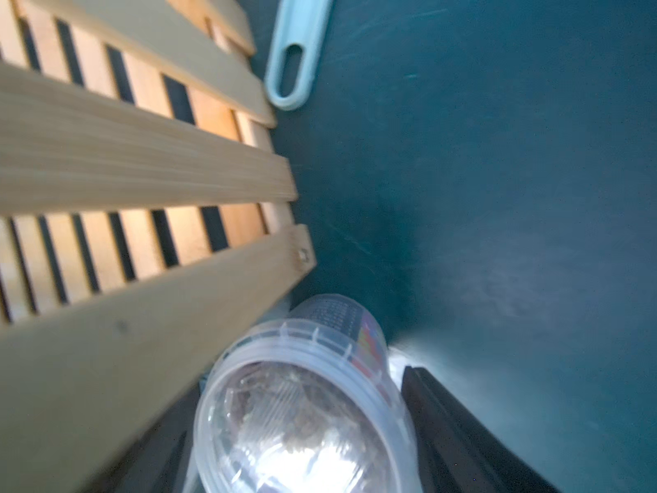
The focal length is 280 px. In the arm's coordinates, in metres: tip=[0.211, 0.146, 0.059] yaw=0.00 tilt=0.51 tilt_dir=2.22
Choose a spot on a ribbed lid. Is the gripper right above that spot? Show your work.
Ribbed lid: pixel (299, 406)
Where the gripper would land: (298, 389)
Gap right in the image ≈ 0.004 m
Gap up in the image ≈ 0.003 m
Image right, in the arm's axes = (cos(yaw), sin(yaw)) = (cos(0.00), sin(0.00)) = (1.000, 0.000)
Image up, in the arm's axes = (-sin(yaw), cos(yaw)) = (0.000, 1.000)
Move = gap right × image right + gap up × image up = 0.004 × (1.000, 0.000) + 0.003 × (0.000, 1.000) = (0.004, 0.003) m
Goal = tip + move = (0.211, 0.146) + (0.004, 0.003) = (0.215, 0.149) m
Length of the move = √(0.004² + 0.003²) = 0.005 m
Lined up (within 0.02 m)? 0.005 < 0.02, so yes
